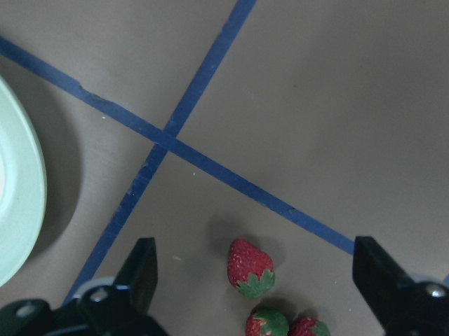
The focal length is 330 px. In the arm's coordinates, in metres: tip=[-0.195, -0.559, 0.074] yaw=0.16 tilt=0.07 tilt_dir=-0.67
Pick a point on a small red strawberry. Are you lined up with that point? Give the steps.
Small red strawberry: at (250, 265)
Where the gripper would land: (244, 197)
Offset right in the picture ≈ 0.003 m
Offset up in the picture ≈ -0.040 m
Picture right, in the arm's axes = (cos(yaw), sin(yaw)) = (cos(0.16), sin(0.16)) = (0.987, 0.159)
Picture up, in the arm's axes = (-sin(yaw), cos(yaw)) = (-0.159, 0.987)
Move = offset right × picture right + offset up × picture up = 0.003 × (0.987, 0.159) + (-0.040) × (-0.159, 0.987) = (0.009, -0.039) m
Target = tip + move = (-0.195, -0.559) + (0.009, -0.039) = (-0.186, -0.598) m
Length of the move = √(0.009² + (-0.039)²) = 0.040 m
Lined up (within 0.02 m)? 0.040 ≥ 0.02, so no
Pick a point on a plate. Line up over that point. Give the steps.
Plate: at (22, 167)
Where the gripper would land: (244, 197)
Offset right in the picture ≈ -0.138 m
Offset up in the picture ≈ 0.029 m
Picture right, in the arm's axes = (cos(yaw), sin(yaw)) = (cos(0.16), sin(0.16)) = (0.987, 0.159)
Picture up, in the arm's axes = (-sin(yaw), cos(yaw)) = (-0.159, 0.987)
Move = offset right × picture right + offset up × picture up = -0.138 × (0.987, 0.159) + 0.029 × (-0.159, 0.987) = (-0.141, 0.007) m
Target = tip + move = (-0.195, -0.559) + (-0.141, 0.007) = (-0.336, -0.552) m
Length of the move = √((-0.141)² + 0.007²) = 0.141 m
Lined up before the move (within 0.02 m)? 0.141 ≥ 0.02, so no
